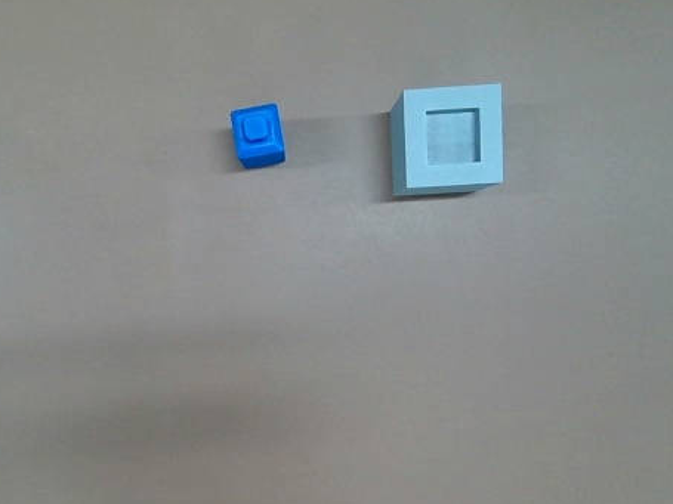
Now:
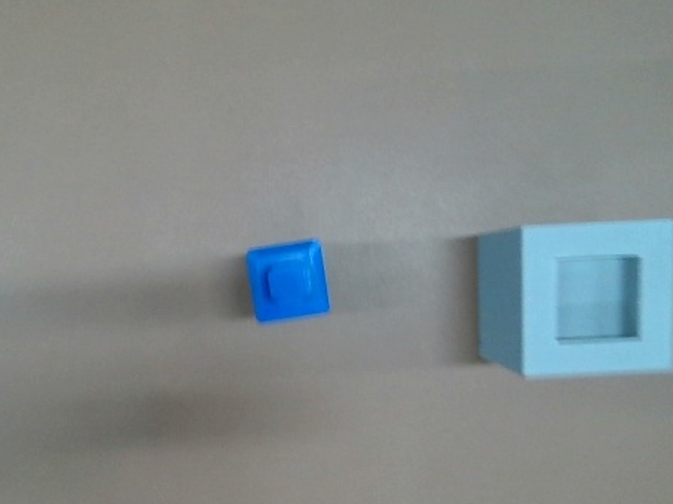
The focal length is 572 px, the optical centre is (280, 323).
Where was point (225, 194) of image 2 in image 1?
[219, 86]
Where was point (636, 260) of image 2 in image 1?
[477, 111]
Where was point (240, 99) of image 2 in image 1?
[228, 22]
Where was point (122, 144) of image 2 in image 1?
[150, 53]
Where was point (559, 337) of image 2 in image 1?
[430, 163]
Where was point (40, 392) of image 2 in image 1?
[96, 223]
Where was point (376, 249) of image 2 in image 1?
[321, 122]
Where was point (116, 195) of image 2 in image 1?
[146, 89]
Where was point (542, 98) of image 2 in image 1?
[431, 17]
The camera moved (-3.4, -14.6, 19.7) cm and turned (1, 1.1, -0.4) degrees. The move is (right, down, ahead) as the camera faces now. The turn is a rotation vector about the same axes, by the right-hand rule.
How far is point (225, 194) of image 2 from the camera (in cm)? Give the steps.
Match in image 1: (219, 86)
Lens distortion: small
Corrected for the turn = (219, 86) rotated by (-1, -1.1, 0.4) degrees = (210, 97)
Shift in y = 97 − 194 = -97 px
Pixels from centre = 97 − 323 = -226 px
Depth = (focal length × move down − pixels from centre × move ahead) / shift = (572 × (-14.6) − (-226) × 19.7) / (-97) = (-8351.2 − (-4452.2)) / (-97) = -3899 / (-97) = 40.2 cm
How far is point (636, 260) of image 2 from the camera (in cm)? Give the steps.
Match in image 1: (477, 111)
Lens distortion: small
Corrected for the turn = (477, 111) rotated by (-1, -1.1, 0.4) degrees = (465, 125)
Shift in x = 465 − 636 = -171 px
Pixels from centre = 465 − 280 = 185 px
Depth = (focal length × move right − pixels from centre × move ahead) / shift = (572 × (-3.4) − 185 × 19.7) / (-171) = (-1944.8 − 3644.5) / (-171) = -5589.3 / (-171) = 32.7 cm
